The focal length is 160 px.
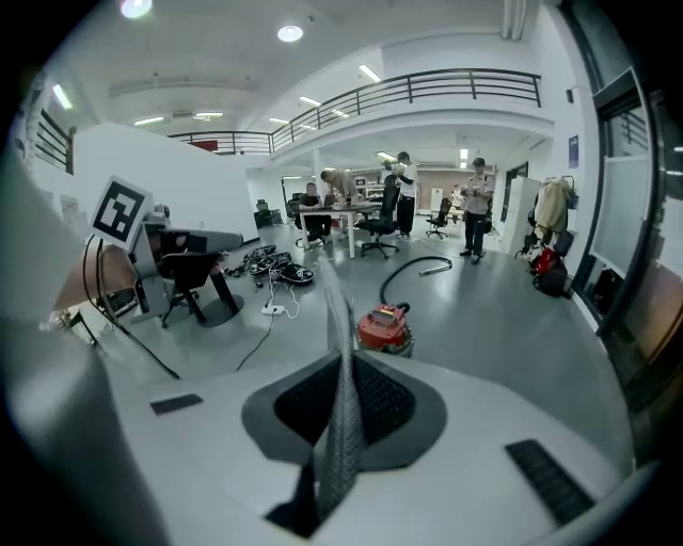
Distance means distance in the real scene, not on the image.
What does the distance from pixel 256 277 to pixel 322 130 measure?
4.238m

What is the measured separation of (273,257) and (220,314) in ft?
4.025

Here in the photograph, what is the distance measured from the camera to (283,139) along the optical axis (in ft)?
16.260

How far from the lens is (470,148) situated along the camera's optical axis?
126.20 inches

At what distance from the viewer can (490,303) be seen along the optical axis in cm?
136.3

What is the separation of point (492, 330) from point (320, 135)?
5431mm

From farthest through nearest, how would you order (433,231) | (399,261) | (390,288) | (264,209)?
(264,209) → (433,231) → (399,261) → (390,288)

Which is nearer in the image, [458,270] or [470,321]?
[470,321]

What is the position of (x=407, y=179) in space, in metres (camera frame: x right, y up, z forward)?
(1.141, 1.744, 2.752)

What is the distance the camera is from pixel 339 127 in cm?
329.1

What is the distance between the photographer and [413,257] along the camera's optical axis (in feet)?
8.120

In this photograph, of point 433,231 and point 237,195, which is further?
point 433,231

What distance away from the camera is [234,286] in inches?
80.28

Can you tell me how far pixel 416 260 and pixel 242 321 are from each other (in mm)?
2390

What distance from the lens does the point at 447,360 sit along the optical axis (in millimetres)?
917

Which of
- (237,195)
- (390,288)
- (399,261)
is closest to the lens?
(390,288)

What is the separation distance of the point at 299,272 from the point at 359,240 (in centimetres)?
190.2

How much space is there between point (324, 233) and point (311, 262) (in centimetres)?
114.3

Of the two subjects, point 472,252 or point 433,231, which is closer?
point 472,252

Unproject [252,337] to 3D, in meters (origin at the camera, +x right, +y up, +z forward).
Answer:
(-0.823, -0.582, 1.214)

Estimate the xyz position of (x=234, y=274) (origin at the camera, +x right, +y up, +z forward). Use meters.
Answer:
(-1.870, -0.071, 2.335)

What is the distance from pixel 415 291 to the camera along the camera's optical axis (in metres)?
1.673

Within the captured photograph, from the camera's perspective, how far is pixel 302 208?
2879 millimetres
